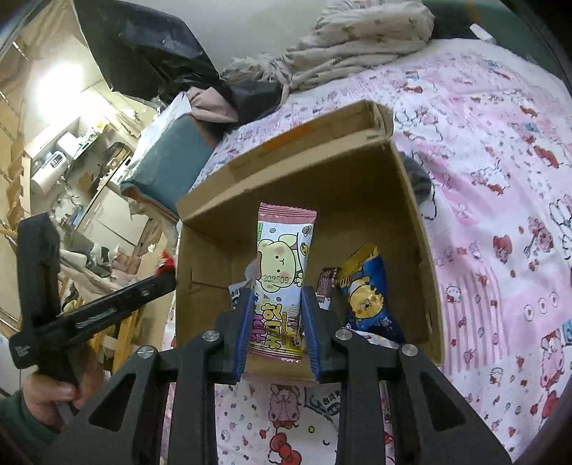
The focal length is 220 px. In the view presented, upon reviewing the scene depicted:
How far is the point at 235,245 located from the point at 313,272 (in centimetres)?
14.8

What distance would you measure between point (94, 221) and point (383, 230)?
9.016ft

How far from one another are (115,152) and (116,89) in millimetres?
1789

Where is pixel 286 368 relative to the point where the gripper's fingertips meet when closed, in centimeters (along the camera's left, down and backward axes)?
(-0.8, 8.3, -4.8)

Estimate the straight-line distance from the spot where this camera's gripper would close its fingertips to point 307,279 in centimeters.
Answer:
15.2

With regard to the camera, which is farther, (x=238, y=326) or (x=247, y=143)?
(x=247, y=143)

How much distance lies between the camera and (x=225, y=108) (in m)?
0.858

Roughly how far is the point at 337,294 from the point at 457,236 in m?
0.161

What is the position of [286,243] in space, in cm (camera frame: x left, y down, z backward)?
(-0.5, 0.3, -12.2)

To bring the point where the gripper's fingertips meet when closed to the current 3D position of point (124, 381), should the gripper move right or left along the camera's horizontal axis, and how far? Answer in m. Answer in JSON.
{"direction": "left", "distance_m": 0.053}

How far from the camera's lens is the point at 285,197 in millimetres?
244

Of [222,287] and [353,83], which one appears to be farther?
[353,83]

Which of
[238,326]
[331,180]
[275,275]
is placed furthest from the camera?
[331,180]

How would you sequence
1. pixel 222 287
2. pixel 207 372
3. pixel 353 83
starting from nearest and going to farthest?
pixel 207 372 → pixel 222 287 → pixel 353 83

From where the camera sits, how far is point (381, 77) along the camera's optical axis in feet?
1.593

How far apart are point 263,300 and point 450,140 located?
374mm

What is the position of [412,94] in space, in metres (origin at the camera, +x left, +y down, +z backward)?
(-0.316, -0.335, -0.358)

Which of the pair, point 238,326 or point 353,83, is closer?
point 238,326

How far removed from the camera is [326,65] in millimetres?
639

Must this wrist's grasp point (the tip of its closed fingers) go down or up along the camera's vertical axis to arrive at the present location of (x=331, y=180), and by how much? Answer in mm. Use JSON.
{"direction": "up", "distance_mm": 95}

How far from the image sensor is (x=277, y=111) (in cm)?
75.9

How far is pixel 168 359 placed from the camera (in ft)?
0.223

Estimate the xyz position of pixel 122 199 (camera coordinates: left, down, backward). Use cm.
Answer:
(194.6, -48.8, -225.2)

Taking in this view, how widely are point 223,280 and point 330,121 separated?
310 mm

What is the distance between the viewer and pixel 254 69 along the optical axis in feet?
2.754

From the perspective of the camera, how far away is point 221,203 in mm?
254

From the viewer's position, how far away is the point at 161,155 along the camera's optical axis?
0.594 m
